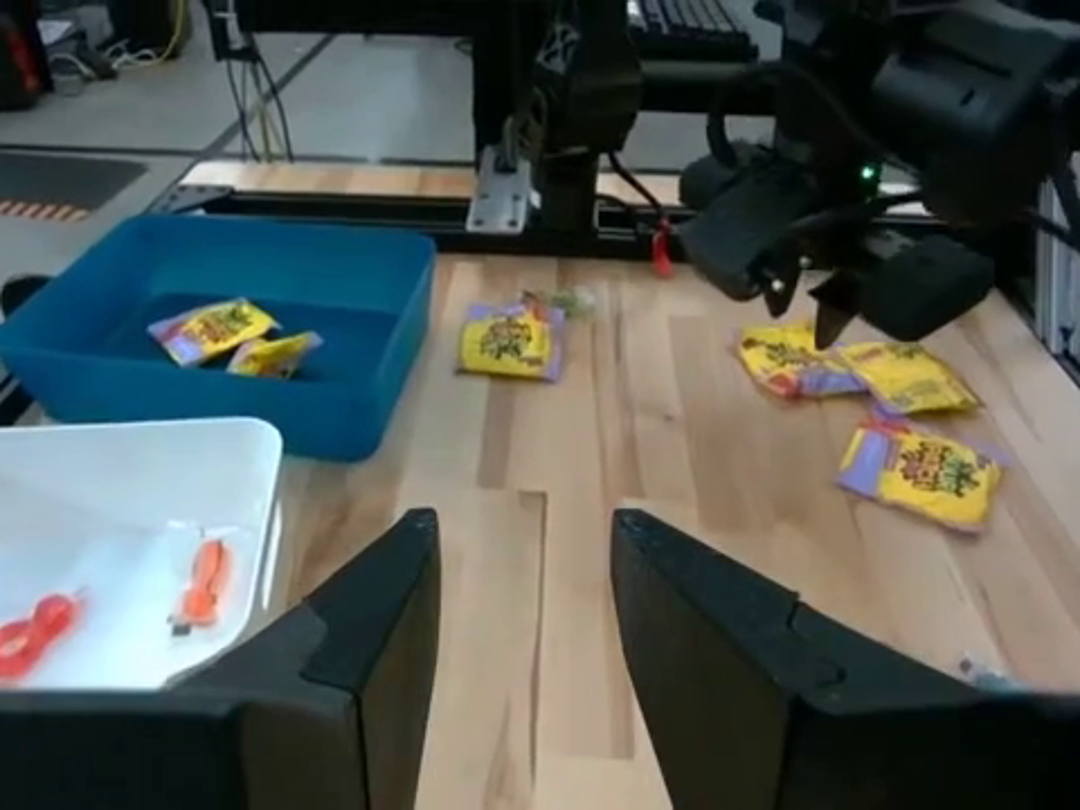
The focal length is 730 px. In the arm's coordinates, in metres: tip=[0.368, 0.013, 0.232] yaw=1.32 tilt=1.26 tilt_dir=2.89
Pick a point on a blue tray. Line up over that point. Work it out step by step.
Blue tray: pixel (331, 401)
Going straight down, the gripper lands: below the image
Offset right in the image ≈ -0.087 m
Offset up in the image ≈ 0.260 m
Image right, in the arm's axes = (cos(yaw), sin(yaw)) = (cos(1.32), sin(1.32)) = (0.248, 0.969)
Image up, in the arm's axes = (-sin(yaw), cos(yaw)) = (-0.969, 0.248)
Move = offset right × image right + offset up × image up = -0.087 × (0.248, 0.969) + 0.260 × (-0.969, 0.248) = (-0.274, -0.020) m
New position = tip + move = (0.368, 0.013) + (-0.274, -0.020) = (0.094, -0.007) m
Length of the move = √((-0.274)² + (-0.020)²) = 0.275 m
Lined up before moving (within 0.02 m)? 0.275 ≥ 0.02, so no
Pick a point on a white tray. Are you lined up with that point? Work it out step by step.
White tray: pixel (5, 529)
Going straight down, the gripper lands: below the image
Offset right in the image ≈ -0.262 m
Offset up in the image ≈ 0.196 m
Image right, in the arm's axes = (cos(yaw), sin(yaw)) = (cos(1.32), sin(1.32)) = (0.248, 0.969)
Image up, in the arm's axes = (-sin(yaw), cos(yaw)) = (-0.969, 0.248)
Move = offset right × image right + offset up × image up = -0.262 × (0.248, 0.969) + 0.196 × (-0.969, 0.248) = (-0.255, -0.205) m
New position = tip + move = (0.368, 0.013) + (-0.255, -0.205) = (0.113, -0.192) m
Length of the move = √((-0.255)² + (-0.205)²) = 0.327 m
Lined up (within 0.02 m)? 0.327 ≥ 0.02, so no
